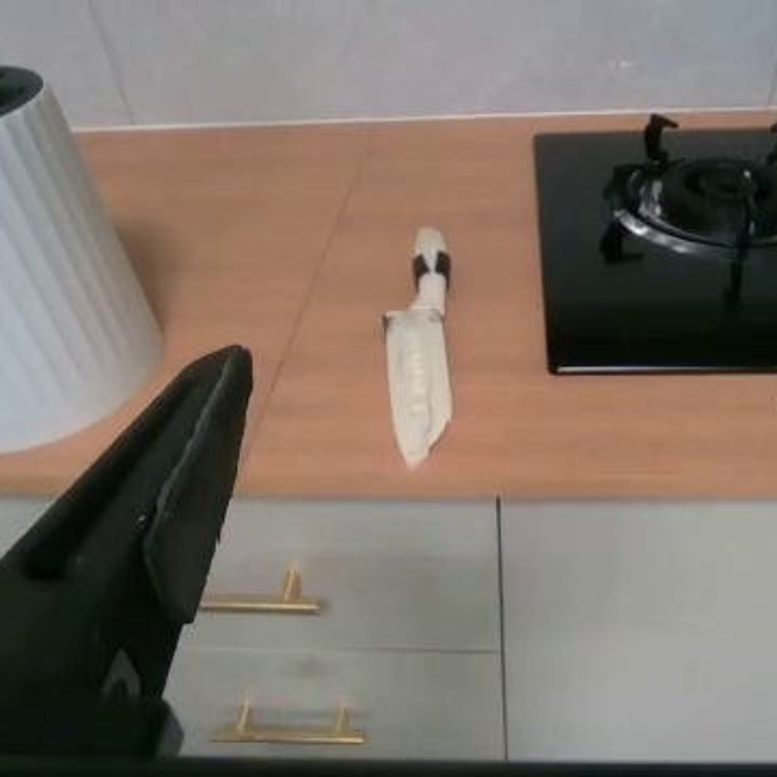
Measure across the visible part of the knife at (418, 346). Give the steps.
Actual span ~ 4.0 cm
Edge pixels: (385, 346), (445, 346)
Span in pixels = 445 - 385 = 60 px
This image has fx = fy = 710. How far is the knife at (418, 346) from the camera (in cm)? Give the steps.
Depth = focal length * actual span / span in pixels = 710 * 4.0 / 60 = 47.3 cm
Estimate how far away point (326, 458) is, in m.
0.424
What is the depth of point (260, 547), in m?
0.510
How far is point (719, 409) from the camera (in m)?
0.434
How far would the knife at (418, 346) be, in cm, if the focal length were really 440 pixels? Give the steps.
Depth = focal length * actual span / span in pixels = 440 * 4.0 / 60 = 29.3 cm
